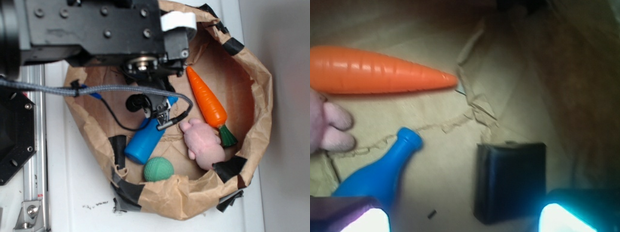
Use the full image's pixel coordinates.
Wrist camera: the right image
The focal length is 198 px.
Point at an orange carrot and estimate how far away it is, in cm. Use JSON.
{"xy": [373, 70], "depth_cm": 11.6}
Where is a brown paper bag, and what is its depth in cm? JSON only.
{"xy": [453, 29], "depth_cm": 13.8}
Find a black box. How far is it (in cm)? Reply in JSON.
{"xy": [509, 180], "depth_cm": 11.3}
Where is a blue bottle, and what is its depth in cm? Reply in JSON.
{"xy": [373, 175], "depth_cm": 11.0}
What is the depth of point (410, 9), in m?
0.132
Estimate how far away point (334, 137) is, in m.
0.118
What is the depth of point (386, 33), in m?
0.133
